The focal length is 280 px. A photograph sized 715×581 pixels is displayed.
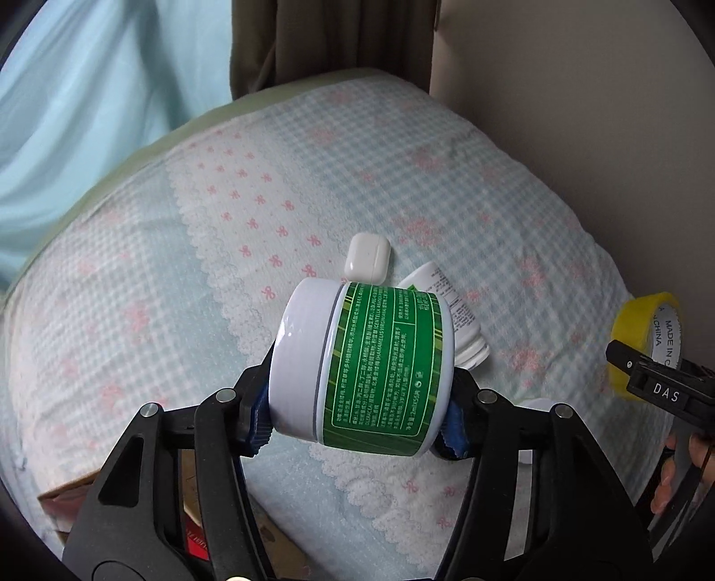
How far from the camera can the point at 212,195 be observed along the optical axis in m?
0.32

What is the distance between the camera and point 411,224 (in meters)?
0.32

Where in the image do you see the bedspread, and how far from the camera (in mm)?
(447, 179), 349 mm

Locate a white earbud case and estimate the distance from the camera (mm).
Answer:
[368, 263], 278 mm

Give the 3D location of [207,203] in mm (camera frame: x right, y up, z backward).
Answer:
(-200, 94, -318)

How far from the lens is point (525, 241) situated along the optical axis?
312 millimetres

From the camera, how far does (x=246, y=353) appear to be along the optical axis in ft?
0.81

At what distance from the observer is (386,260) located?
0.28 metres

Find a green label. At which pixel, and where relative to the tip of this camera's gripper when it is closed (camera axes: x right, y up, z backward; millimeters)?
(365,367), offset (2, 7, 53)

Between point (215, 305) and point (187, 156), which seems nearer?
point (215, 305)

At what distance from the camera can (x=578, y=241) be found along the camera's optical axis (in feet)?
1.06

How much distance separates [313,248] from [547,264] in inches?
11.77

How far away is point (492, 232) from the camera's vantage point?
31.7cm

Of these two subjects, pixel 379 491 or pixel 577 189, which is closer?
pixel 379 491

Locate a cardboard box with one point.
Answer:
(67, 496)

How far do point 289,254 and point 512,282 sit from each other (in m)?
0.26

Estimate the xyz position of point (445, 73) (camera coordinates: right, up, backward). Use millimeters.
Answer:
(229, 526, -551)

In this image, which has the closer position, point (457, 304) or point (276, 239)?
point (457, 304)

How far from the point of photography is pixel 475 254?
30.4 centimetres

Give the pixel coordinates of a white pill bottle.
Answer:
[452,309]

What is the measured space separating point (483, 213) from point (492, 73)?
1.397 ft

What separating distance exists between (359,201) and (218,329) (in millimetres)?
217

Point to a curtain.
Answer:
[331, 45]
